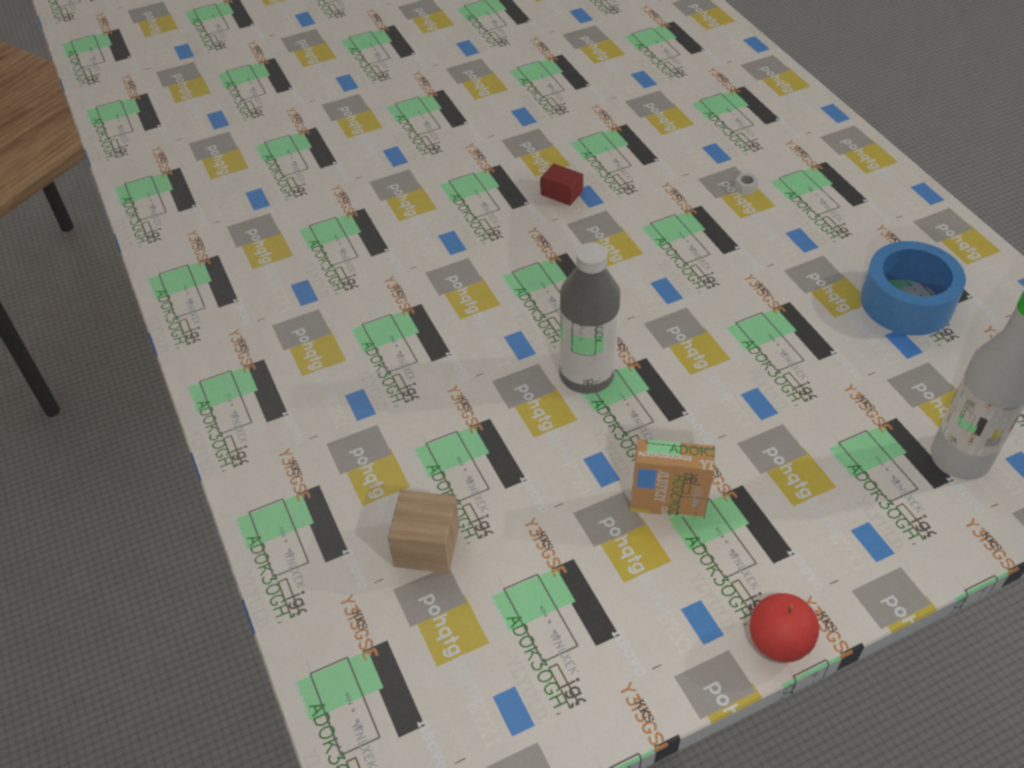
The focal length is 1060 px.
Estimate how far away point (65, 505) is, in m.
1.880
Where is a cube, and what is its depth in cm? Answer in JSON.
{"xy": [424, 531], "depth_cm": 97.6}
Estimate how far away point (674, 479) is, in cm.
99.6
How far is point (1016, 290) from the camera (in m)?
1.230
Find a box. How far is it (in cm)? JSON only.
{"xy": [672, 478], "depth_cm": 99.6}
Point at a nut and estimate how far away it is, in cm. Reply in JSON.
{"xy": [746, 183], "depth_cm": 136.4}
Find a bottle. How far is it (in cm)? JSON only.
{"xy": [588, 323], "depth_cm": 106.2}
